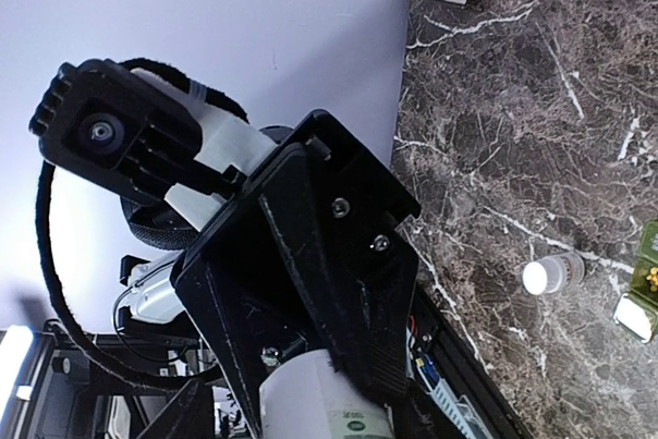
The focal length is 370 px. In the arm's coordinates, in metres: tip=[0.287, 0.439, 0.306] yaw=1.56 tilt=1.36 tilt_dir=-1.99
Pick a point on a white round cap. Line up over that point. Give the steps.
White round cap: at (535, 278)
Spot straight below the gripper: (300, 397)
Error right in the image ≈ -0.124 m (measured parallel to the ground, though from here the point appears right of the landing spot)
Error up in the image ≈ -0.016 m (measured parallel to the ground, though from here the point appears above the landing spot)
Image right, in the arm's axes = (cos(yaw), sin(yaw)) = (cos(1.56), sin(1.56)) = (0.011, 1.000)
Image up, in the arm's axes = (-sin(yaw), cos(yaw)) = (-1.000, 0.011)
Move = error right * image right + error up * image up = -0.124 * (0.011, 1.000) + (-0.016) * (-1.000, 0.011) = (0.015, -0.124) m
New position = tip + move = (0.287, 0.439) + (0.015, -0.124) = (0.302, 0.315) m
Length of the move = sqrt(0.015^2 + (-0.124)^2) = 0.125 m
Lined up before the move (within 0.02 m)? 0.125 >= 0.02, so no
